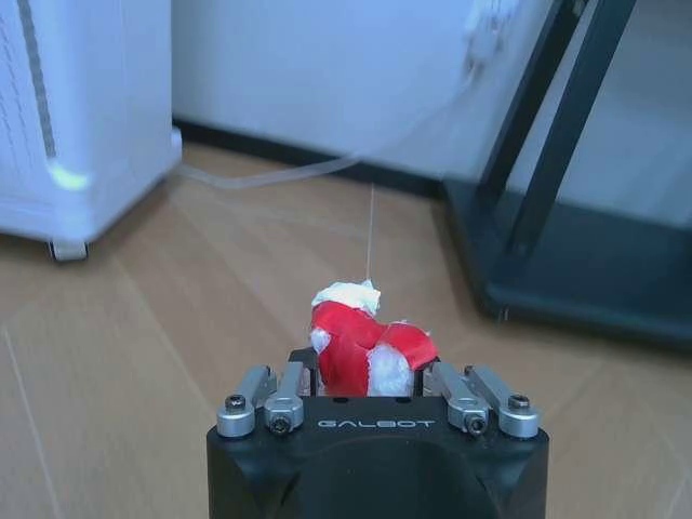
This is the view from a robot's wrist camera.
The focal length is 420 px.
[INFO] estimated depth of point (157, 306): 0.56 m
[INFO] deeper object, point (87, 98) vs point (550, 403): point (550, 403)
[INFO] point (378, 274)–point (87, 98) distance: 0.48 m
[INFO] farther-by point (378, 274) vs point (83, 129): 0.26 m
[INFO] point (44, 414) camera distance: 0.41 m
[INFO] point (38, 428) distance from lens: 0.39 m
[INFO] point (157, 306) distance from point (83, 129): 0.23 m
